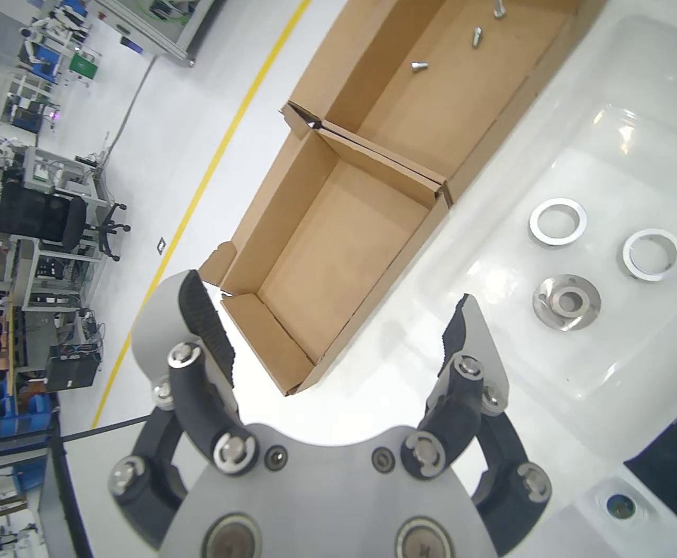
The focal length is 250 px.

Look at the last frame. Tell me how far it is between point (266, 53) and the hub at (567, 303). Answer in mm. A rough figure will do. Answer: 2334 millimeters
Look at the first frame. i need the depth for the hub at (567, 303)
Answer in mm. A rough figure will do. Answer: 231 millimeters
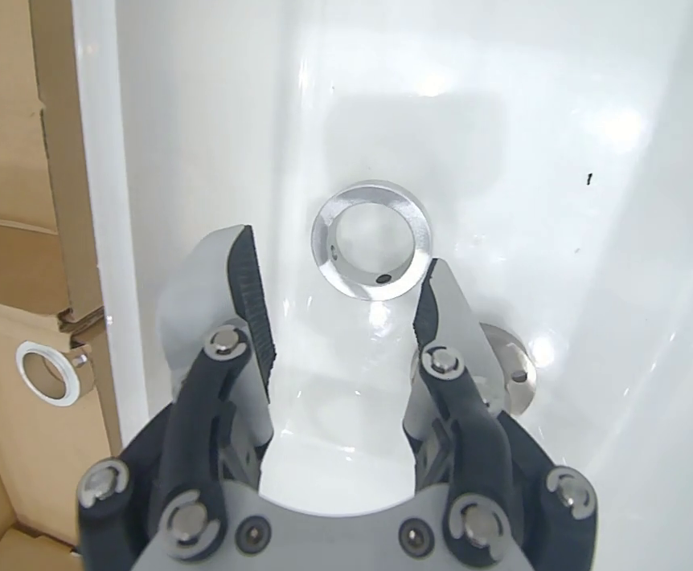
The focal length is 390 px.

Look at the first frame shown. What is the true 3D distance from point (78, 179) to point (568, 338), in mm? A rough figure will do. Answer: 4886 millimeters
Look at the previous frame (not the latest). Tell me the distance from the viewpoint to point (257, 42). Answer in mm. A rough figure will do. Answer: 1789 millimeters
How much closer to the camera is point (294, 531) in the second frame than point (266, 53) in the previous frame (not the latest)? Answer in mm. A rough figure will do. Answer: 1657 millimeters
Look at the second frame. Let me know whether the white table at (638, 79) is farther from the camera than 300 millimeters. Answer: No
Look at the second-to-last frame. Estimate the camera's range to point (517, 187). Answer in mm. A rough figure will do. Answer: 277 millimeters
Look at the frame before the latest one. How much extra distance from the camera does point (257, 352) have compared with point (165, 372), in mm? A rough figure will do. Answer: 299 millimeters
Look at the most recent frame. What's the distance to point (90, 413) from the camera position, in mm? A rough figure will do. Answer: 257 millimeters
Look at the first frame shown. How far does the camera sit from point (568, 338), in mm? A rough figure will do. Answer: 242 millimeters
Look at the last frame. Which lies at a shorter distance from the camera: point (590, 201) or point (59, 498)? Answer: Point (590, 201)
